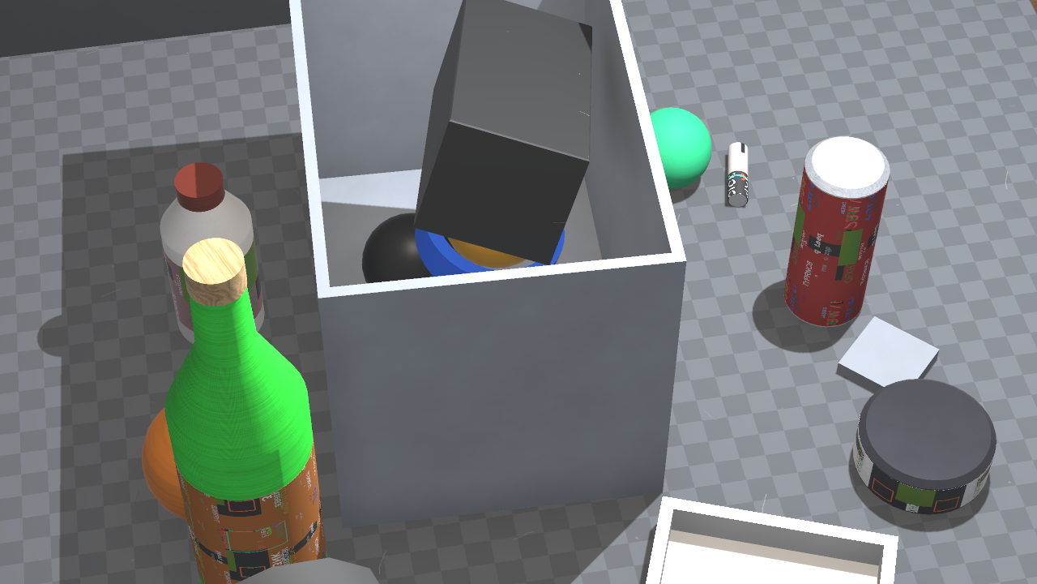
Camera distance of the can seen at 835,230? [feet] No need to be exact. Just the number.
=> 4
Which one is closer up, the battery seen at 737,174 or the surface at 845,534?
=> surface at 845,534
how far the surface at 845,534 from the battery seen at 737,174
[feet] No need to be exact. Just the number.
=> 1
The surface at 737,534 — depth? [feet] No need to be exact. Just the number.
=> 4
